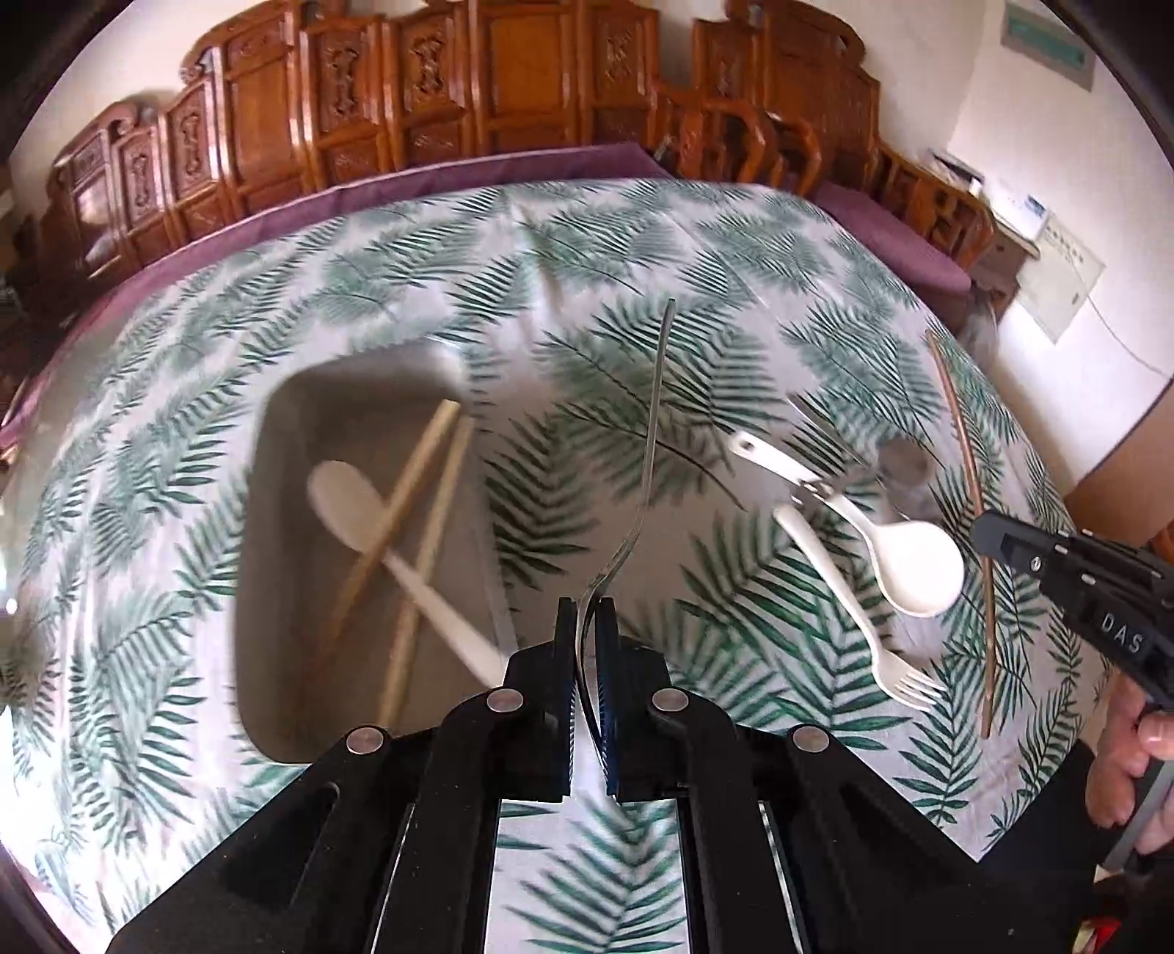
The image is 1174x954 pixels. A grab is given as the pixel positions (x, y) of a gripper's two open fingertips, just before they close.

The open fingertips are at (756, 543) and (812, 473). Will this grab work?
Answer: No

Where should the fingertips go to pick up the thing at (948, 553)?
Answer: [[826, 558], [854, 493]]

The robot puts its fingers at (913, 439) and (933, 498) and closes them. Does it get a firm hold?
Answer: No

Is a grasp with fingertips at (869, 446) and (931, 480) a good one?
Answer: No

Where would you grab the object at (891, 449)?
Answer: [[892, 432], [910, 499]]

